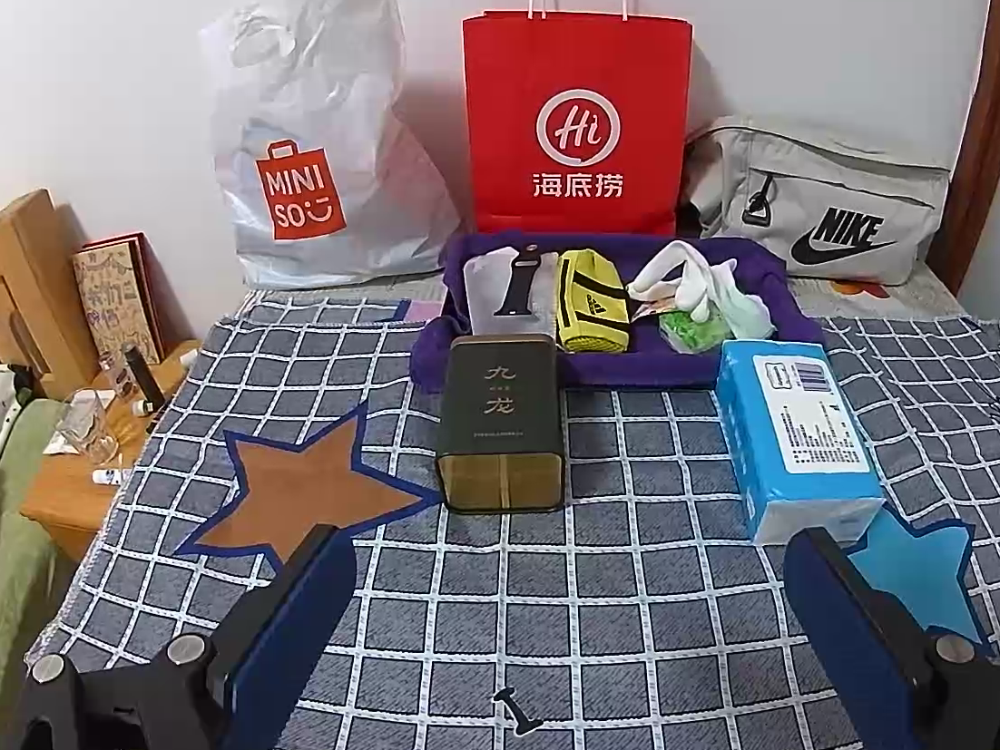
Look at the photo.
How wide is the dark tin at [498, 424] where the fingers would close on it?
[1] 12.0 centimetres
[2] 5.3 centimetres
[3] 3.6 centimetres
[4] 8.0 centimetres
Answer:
4
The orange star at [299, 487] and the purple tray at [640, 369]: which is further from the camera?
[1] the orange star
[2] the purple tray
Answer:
2
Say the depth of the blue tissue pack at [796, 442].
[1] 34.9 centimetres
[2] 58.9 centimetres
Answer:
1
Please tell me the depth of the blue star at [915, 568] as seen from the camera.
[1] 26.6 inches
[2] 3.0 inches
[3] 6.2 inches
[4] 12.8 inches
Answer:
4
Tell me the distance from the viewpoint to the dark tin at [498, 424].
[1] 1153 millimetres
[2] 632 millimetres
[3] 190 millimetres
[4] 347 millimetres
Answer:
4
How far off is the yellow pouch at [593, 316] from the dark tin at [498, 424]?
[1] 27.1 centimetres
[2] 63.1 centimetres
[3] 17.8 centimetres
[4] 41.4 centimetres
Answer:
3
